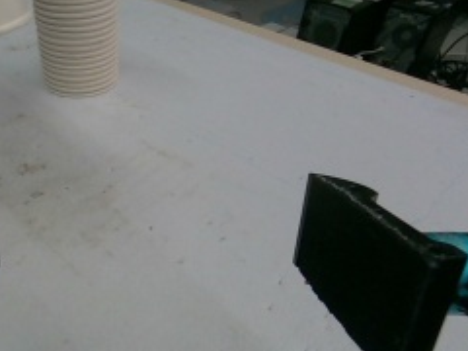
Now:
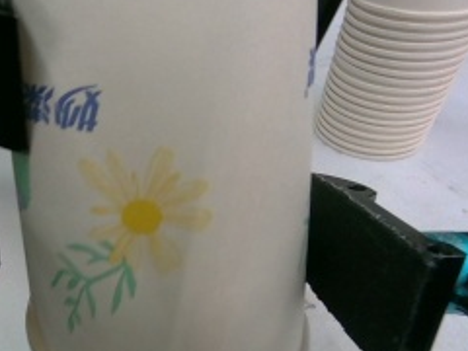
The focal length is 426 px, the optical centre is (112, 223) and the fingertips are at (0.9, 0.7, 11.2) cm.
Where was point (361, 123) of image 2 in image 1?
[64, 70]
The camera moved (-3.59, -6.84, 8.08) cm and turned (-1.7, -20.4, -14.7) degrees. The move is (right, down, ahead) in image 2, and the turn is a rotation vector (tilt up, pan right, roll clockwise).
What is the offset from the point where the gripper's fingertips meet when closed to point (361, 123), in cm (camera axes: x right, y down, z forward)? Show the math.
Same point in image 1: (64, 70)
Lens distortion: small
With the camera's turn undone = (64, 70) rotated by (1.7, 20.4, 14.7) degrees = (262, 62)
Disparity in x = 262 - 361 = -99 px
Pixels from centre = 262 - 112 = 150 px
Depth = (focal length * move right - pixels from centre * move ahead) / disparity = (426 * (-3.59) - 150 * 8.08) / (-99) = (-1529.34 - 1212) / (-99) = -2741.34 / (-99) = 27.7 cm
Right of the camera ~ 16.4 cm
Down from the camera ~ -6.6 cm
Offset = (right, down, depth) - fingertips = (16.4, -6.6, 27.7) - (0.9, 0.7, 11.2) = (15.5, -7.3, 16.5) cm
Between the fingers? no
